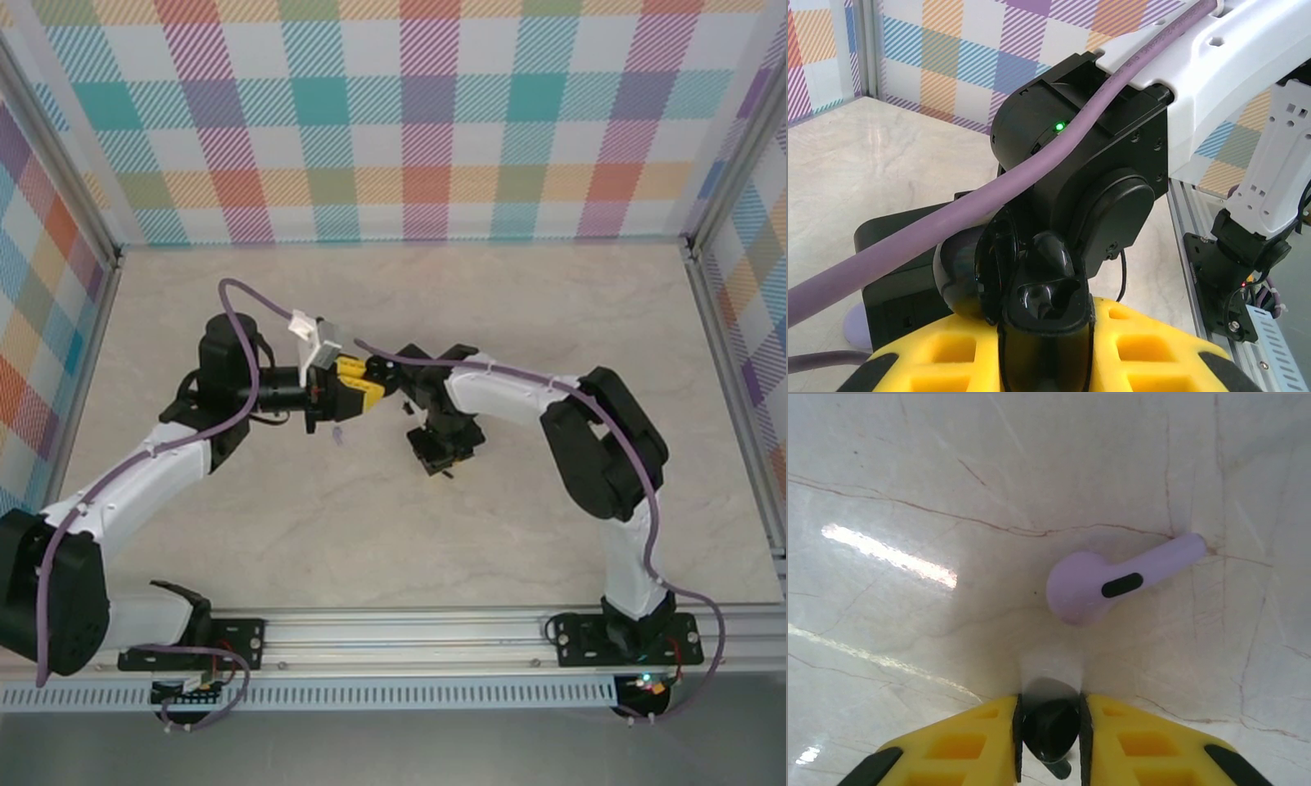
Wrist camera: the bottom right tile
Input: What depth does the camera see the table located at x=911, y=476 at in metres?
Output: ~0.063 metres
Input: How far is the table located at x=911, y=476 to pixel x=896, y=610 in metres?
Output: ~0.033 metres
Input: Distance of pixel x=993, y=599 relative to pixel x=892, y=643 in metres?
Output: ~0.030 metres
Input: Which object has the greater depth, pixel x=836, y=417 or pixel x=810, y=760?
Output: pixel x=810, y=760
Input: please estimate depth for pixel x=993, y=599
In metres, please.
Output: ~0.075 metres
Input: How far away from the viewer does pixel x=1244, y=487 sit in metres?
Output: ~0.062 metres
